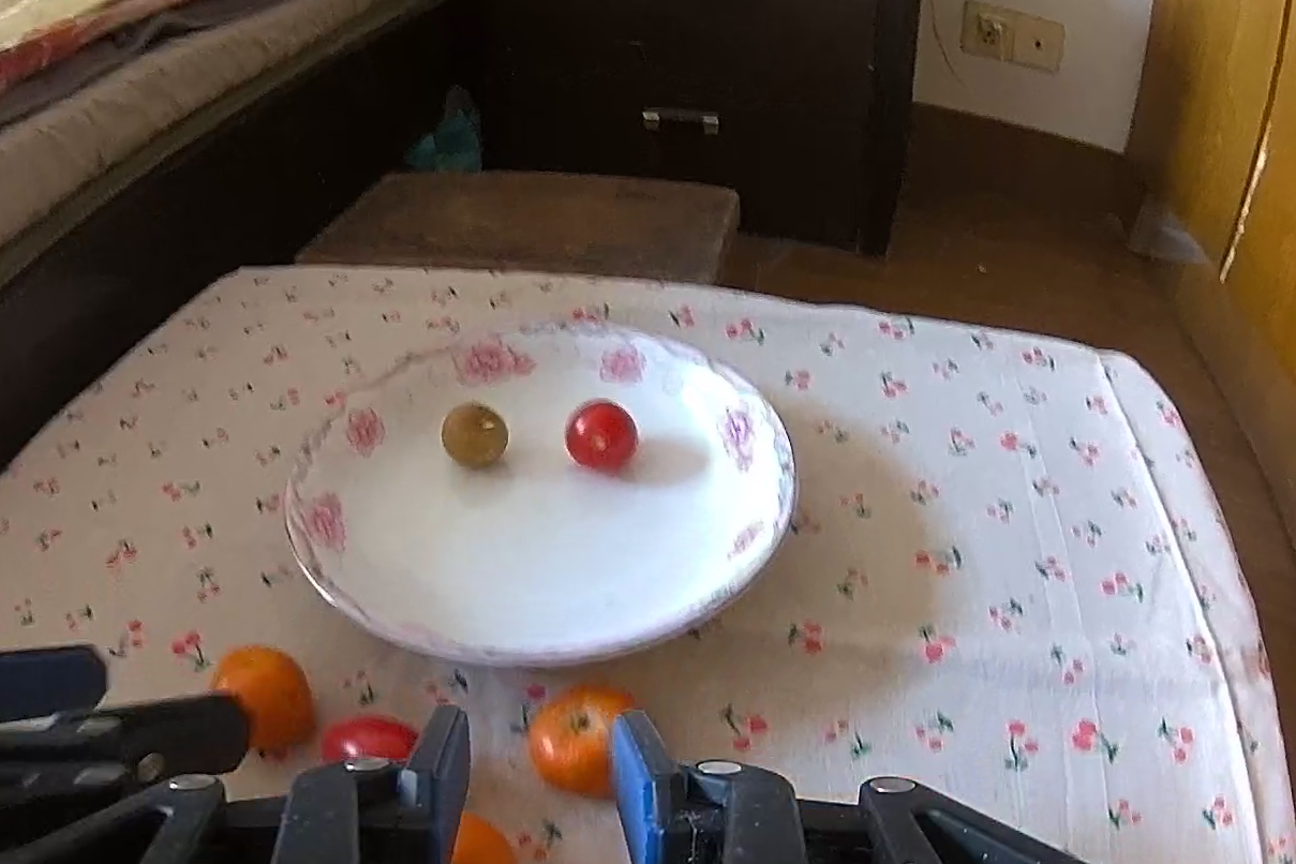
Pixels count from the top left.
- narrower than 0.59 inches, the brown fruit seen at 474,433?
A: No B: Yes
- A
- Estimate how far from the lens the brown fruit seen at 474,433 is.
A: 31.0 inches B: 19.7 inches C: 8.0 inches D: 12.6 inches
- D
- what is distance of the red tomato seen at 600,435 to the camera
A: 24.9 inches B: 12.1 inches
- B
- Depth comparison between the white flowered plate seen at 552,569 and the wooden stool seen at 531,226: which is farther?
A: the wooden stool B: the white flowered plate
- A
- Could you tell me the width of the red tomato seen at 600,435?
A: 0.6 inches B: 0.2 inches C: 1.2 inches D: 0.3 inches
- C
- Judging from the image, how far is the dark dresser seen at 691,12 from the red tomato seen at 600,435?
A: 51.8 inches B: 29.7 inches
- B
